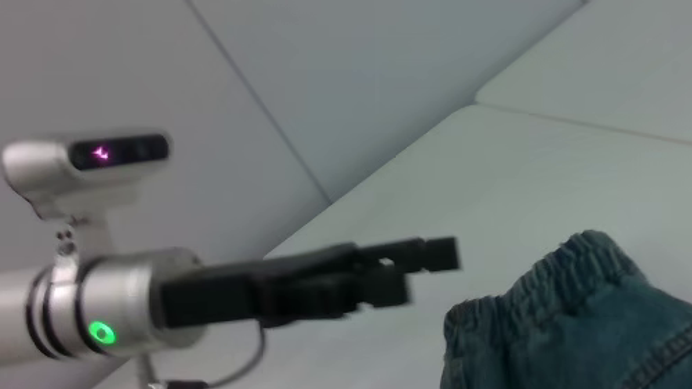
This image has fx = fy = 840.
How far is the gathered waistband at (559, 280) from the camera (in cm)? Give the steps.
Physical span ≈ 11.0 cm
Endpoints: (444, 335), (622, 251)
Apparent span = sqrt((622 - 444)^2 + (335 - 251)^2) = 197 px
Depth = focal length * physical span / apparent span = 840 * 11.0 / 197 = 46.9 cm
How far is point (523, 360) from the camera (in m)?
0.45
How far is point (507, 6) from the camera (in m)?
0.97
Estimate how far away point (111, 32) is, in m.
0.78
